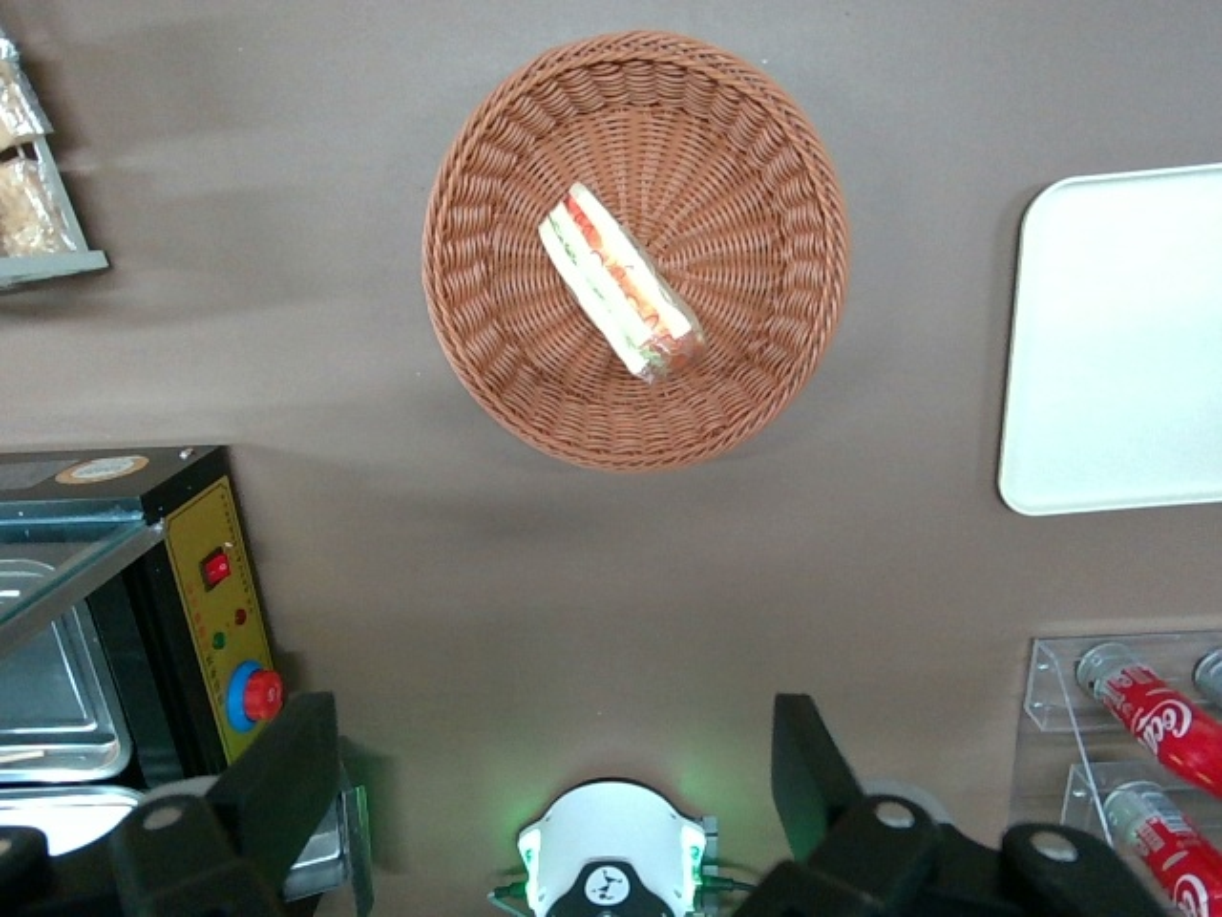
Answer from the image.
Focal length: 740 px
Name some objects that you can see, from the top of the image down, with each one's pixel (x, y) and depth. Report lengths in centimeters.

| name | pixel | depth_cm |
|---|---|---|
| brown wicker basket | [724, 180] | 53.2 |
| packaged bread | [653, 333] | 45.9 |
| white tray | [1114, 396] | 59.0 |
| black toaster oven | [136, 642] | 52.6 |
| red soda bottle | [1161, 719] | 58.6 |
| red soda bottle | [1142, 818] | 61.5 |

